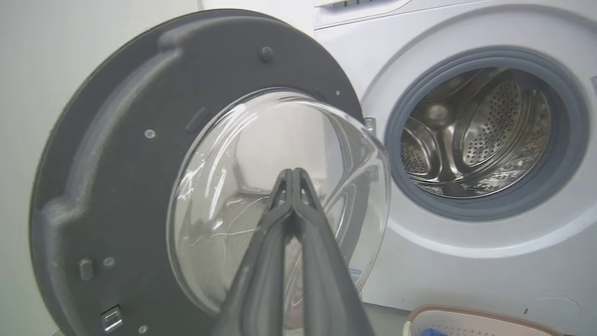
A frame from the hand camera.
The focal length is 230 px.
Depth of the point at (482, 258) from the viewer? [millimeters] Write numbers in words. Four hundred eighty-three millimetres
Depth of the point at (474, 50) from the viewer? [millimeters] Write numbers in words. Three hundred eighty-eight millimetres
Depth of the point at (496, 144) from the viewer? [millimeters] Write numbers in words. Seven hundred twenty-six millimetres
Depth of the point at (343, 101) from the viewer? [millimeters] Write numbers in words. Three hundred seventy millimetres
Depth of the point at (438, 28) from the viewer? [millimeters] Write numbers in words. Three hundred ninety-one millimetres
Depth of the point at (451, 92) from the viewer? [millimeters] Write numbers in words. Seven hundred nineteen millimetres
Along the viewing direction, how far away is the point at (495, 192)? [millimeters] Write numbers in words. Four hundred eighty-two millimetres
